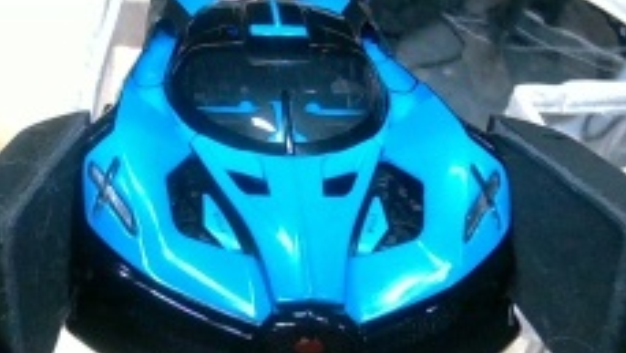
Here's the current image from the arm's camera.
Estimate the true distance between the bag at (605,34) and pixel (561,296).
It comes to 9.1 inches.

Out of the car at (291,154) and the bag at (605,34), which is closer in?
The nearer one is the car.

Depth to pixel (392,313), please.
Pixel (392,313) sits about 2.9 inches away.

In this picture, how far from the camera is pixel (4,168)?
Roughly 2.8 inches.

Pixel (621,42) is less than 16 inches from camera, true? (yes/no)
Yes.

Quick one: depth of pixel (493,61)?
It's 13.3 inches away.

